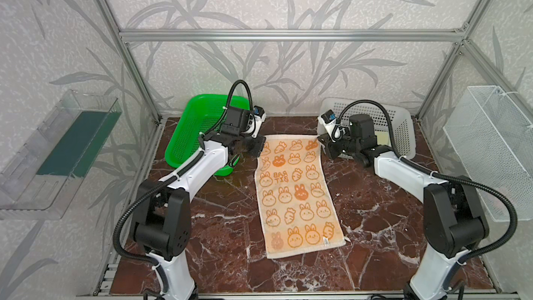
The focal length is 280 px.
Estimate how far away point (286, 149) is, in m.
0.977
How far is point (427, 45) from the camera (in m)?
1.030
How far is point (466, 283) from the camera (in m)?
0.811
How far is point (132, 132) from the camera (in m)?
1.103
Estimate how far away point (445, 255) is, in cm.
52.1
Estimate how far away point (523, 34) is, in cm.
77.4
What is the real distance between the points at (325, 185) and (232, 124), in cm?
45.5
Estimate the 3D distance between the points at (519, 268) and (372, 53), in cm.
80.4
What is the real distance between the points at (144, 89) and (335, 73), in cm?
77.8
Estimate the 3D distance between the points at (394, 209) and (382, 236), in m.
0.116
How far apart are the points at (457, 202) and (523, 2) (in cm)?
63.6
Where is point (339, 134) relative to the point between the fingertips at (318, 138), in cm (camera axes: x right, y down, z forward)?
4.9, -0.9, -10.9
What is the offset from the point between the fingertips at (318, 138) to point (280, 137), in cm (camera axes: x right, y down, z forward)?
-13.0, -0.1, -0.2
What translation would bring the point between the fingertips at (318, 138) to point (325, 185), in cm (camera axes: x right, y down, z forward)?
3.5, 17.1, 6.1
